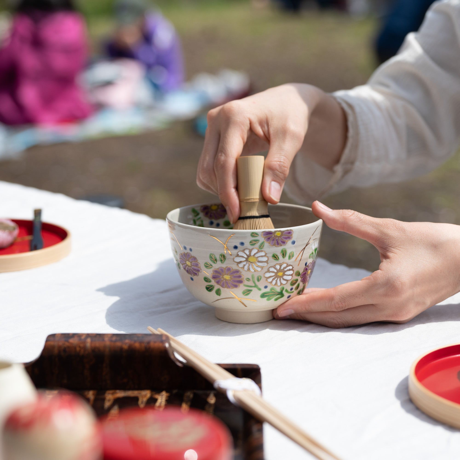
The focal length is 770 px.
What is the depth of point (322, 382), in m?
0.52
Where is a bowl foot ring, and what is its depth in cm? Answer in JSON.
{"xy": [243, 316], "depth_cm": 60.5}
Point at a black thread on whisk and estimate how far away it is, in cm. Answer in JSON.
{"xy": [254, 217], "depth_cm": 61.0}
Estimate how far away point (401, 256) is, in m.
0.58
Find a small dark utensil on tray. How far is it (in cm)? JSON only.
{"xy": [36, 231], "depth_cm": 76.1}
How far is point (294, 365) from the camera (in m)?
0.54
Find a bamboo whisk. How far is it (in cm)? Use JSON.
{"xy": [251, 194], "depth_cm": 60.8}
